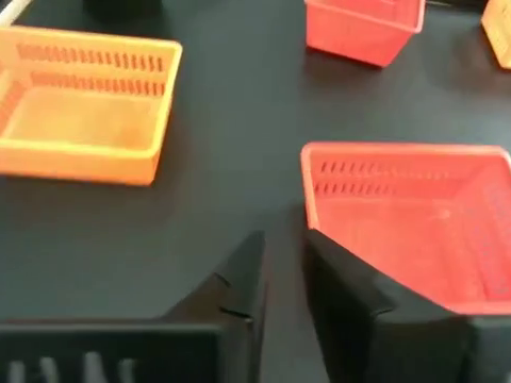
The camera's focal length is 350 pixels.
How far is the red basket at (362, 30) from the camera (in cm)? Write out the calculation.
True size ≈ 10.4 cm
Edge pixels: (307, 33), (415, 33)
Size in the image = 415 - 307 = 108 px
Distance = focal length · true size / size in the image = 350 · 10.4 / 108 = 33.7 cm
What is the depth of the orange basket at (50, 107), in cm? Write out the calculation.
True size ≈ 11.7 cm
Edge pixels: (42, 176), (56, 31)
Size in the image = √((56 - 42)² + (176 - 31)²) = 146 px
Distance = focal length · true size / size in the image = 350 · 11.7 / 146 = 28.0 cm
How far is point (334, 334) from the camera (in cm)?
7.9
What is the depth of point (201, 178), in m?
0.280
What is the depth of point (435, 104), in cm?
34.6
